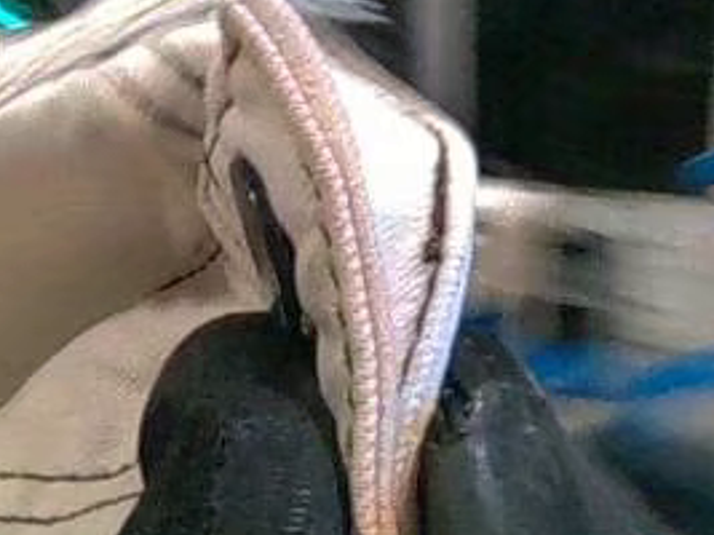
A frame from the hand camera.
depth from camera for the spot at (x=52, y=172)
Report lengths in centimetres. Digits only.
11.5

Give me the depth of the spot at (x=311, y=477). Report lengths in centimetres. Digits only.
6.5

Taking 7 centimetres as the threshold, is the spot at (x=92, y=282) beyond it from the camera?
yes

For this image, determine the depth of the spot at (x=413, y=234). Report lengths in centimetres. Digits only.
7.5

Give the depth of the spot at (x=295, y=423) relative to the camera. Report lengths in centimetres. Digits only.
6.9

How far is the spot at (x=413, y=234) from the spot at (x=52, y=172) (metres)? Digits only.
0.054

